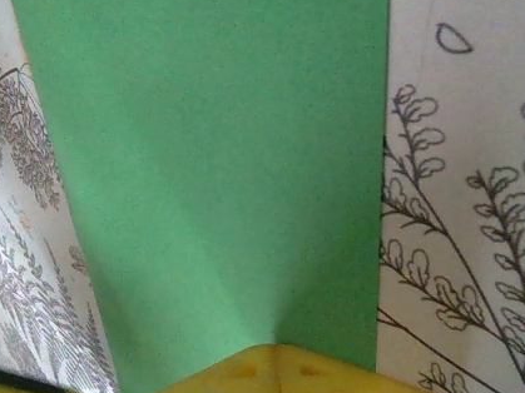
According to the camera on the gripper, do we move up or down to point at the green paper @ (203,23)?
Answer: Up
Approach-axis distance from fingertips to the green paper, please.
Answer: 0.9 cm
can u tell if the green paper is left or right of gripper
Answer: Left
